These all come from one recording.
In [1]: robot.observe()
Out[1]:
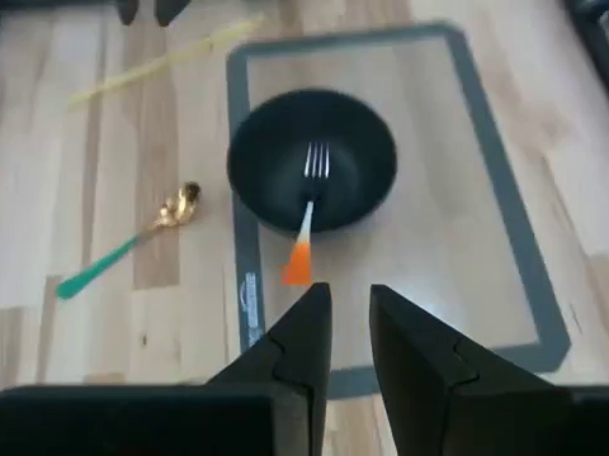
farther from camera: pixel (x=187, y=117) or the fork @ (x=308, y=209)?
I'd go with pixel (x=187, y=117).
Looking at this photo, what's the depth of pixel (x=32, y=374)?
36.9cm, roughly.
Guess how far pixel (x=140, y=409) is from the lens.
The camera is 3.5cm from pixel (x=140, y=409).
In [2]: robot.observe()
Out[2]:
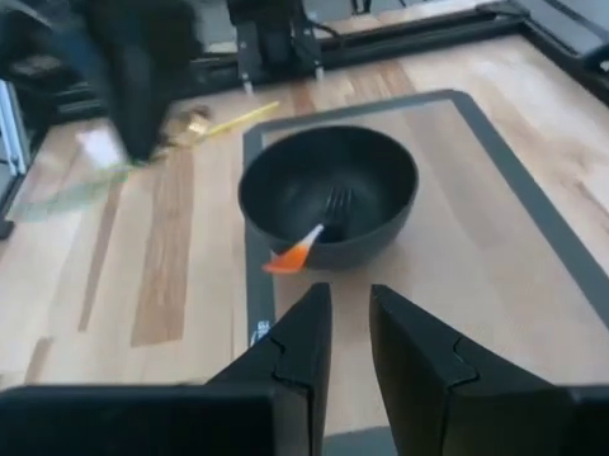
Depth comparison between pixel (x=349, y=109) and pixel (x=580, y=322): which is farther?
Pixel (x=349, y=109), by depth.
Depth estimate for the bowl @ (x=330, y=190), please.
It's about 39.7cm away.
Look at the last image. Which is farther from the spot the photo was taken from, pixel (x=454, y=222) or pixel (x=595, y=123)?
Pixel (x=595, y=123) is the more distant one.
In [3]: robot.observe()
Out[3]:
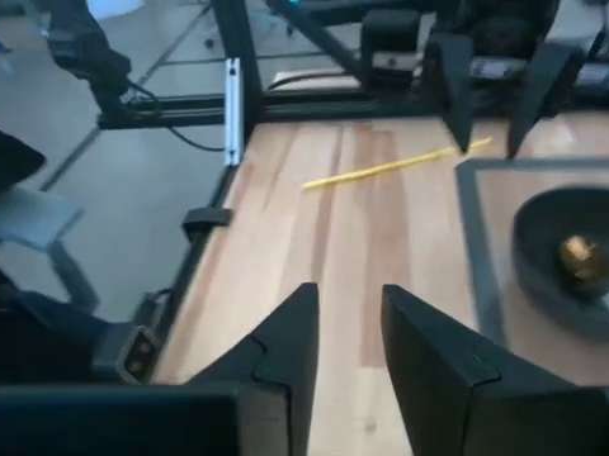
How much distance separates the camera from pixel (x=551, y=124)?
Close to 57.3cm.
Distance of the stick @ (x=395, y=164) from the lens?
About 54.5cm.
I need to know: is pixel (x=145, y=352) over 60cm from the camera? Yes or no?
No
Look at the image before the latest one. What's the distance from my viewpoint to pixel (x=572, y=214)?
Depth: 36.7cm.
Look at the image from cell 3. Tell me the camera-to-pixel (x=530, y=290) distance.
The camera is 33.2cm from pixel (x=530, y=290).
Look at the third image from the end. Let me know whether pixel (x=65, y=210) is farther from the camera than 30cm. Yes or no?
Yes
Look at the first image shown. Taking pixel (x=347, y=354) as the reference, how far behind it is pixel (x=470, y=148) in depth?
7.4cm behind.
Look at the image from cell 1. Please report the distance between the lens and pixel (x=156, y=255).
Depth: 40.7cm.
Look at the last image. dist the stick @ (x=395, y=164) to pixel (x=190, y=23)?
roughly 334.1cm
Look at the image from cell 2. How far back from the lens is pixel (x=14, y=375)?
34.1cm, roughly.
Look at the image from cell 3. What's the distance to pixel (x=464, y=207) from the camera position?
Its depth is about 47.5cm.
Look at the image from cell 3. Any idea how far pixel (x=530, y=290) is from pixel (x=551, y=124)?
Around 35.2cm.
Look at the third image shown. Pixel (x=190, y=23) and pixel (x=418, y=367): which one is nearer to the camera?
Pixel (x=418, y=367) is closer.
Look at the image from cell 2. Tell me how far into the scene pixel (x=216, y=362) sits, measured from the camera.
32.1cm from the camera.
